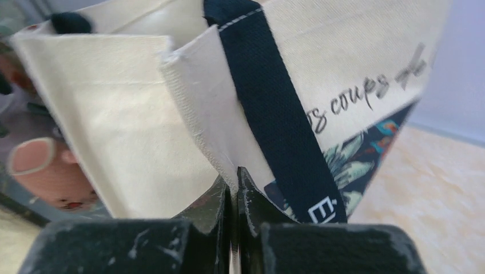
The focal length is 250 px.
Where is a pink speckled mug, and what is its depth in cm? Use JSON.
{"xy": [43, 166], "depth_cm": 24.5}
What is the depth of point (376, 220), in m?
0.294
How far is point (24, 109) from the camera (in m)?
0.308
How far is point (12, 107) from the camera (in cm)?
29.9
